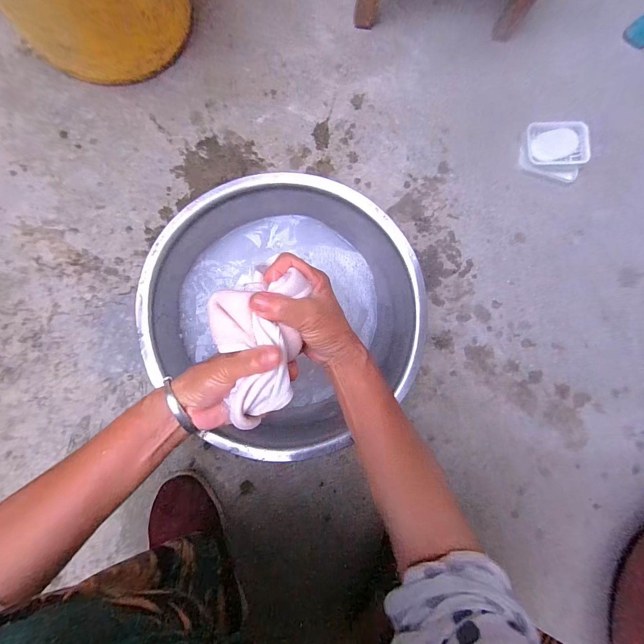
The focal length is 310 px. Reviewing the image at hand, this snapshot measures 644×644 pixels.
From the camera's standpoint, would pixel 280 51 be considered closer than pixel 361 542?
No

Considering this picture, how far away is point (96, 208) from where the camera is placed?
48.4 centimetres

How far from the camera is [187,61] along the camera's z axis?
52.9 centimetres

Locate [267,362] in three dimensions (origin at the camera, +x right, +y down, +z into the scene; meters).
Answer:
(-0.043, 0.032, 0.248)

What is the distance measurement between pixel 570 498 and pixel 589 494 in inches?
1.37

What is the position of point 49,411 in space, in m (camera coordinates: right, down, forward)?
(-0.385, 0.127, 0.446)

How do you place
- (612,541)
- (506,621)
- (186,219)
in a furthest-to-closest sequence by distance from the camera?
(612,541), (186,219), (506,621)

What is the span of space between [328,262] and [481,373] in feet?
1.052

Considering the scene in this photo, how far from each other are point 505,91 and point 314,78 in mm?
367

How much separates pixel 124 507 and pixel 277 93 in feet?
2.325

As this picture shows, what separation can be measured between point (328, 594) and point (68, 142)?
2.527 feet

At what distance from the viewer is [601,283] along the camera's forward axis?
1.978ft

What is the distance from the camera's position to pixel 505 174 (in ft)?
1.880

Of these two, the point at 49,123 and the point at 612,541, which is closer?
the point at 49,123

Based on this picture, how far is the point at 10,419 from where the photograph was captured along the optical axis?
44.3 cm

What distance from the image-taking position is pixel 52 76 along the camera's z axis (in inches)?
19.51

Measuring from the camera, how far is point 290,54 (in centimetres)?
55.3

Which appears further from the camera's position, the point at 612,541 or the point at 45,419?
the point at 612,541

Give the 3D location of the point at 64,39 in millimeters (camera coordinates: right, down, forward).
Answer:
(-355, -389, 427)

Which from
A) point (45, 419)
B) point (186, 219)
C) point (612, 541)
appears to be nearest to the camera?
point (186, 219)

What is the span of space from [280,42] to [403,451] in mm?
687

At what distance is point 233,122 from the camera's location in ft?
1.731

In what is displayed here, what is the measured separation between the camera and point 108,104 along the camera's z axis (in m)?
0.505
